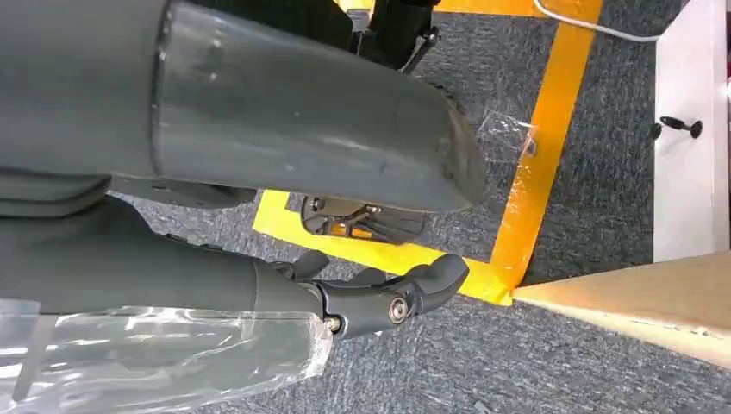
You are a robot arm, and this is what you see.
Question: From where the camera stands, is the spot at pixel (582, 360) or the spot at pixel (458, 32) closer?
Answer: spot at pixel (582, 360)

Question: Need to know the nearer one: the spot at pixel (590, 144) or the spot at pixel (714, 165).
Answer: spot at pixel (714, 165)

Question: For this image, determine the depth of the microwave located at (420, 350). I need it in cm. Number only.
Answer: not in frame

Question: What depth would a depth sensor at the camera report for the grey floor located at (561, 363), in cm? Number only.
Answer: 54.8

